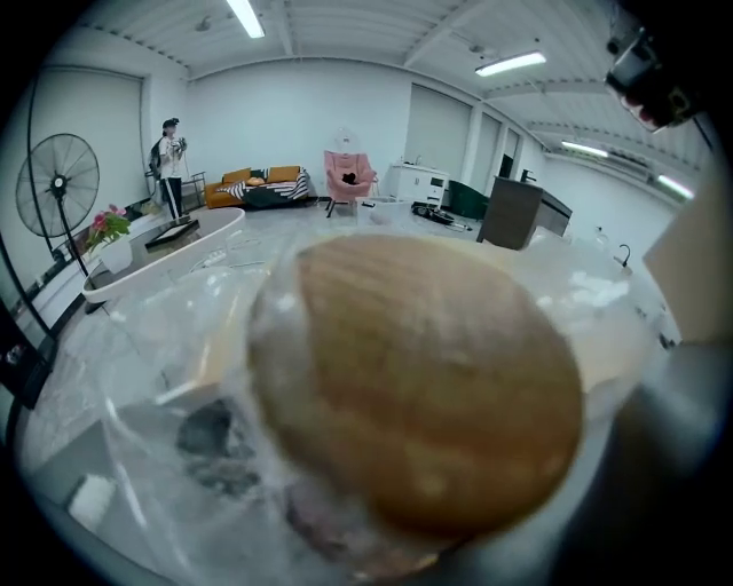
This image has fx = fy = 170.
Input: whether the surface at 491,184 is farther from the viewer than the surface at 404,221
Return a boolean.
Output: True
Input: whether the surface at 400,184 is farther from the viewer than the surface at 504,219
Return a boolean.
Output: True
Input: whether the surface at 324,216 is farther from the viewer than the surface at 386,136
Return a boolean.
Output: False
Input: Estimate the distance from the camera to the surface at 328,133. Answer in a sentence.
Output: The camera is 7.8 ft from the surface at 328,133.
